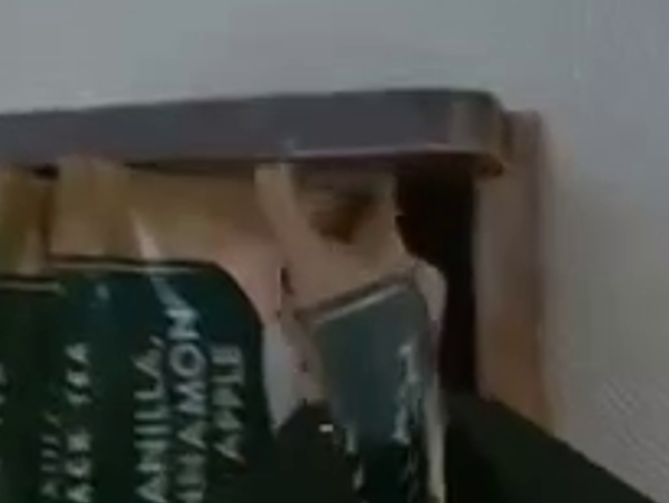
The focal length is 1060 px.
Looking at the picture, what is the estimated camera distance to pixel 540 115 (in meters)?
0.169

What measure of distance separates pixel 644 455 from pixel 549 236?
0.036 m

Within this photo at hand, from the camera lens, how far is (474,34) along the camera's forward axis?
172 millimetres

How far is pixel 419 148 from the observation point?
0.363ft

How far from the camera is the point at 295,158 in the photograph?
0.108m

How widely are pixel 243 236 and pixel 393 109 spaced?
0.83 inches

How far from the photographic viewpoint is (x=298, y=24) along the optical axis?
17.9 cm

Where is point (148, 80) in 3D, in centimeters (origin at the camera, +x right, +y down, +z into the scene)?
(-3.3, -3.0, 18.6)

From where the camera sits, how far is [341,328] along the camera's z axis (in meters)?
0.103

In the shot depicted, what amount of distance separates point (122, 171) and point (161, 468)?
0.030 m

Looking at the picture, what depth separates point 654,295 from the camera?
16.4cm

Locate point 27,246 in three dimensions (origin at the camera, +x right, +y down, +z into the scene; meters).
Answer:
(-0.031, -0.001, 0.106)

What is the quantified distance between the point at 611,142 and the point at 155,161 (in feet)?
0.279

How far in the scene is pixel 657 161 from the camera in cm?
16.4

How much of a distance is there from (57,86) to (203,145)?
0.092m

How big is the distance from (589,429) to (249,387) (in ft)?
0.258

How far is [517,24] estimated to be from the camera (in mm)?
171

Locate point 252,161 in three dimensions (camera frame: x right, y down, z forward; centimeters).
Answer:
(-0.8, -0.9, 10.8)
